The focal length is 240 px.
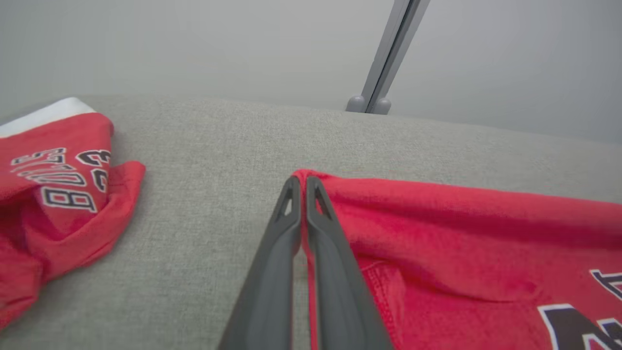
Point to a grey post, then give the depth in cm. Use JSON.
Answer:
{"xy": [388, 53], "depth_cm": 50.1}

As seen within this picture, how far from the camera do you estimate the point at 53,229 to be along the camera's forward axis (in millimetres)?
114

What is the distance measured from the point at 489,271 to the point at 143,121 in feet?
1.027

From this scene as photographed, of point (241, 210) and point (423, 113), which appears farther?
point (423, 113)

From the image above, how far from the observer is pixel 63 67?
472 millimetres

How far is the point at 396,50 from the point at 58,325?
598 millimetres

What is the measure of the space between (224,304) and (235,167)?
0.104 m

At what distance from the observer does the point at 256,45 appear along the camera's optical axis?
47.0cm

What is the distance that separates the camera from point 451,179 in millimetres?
223

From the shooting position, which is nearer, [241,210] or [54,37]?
[241,210]

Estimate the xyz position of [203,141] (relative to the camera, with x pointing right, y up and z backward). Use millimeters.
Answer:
(-97, 25, -216)

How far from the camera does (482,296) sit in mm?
146

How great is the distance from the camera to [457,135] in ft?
0.973

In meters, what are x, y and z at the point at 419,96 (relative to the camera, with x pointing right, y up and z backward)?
(0.272, 0.179, -0.579)

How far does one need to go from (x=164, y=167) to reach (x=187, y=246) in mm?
76

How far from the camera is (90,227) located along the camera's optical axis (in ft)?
0.401

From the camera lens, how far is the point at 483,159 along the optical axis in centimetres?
25.9

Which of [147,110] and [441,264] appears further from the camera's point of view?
[147,110]

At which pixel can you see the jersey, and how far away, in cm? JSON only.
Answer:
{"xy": [462, 229], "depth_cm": 15.2}
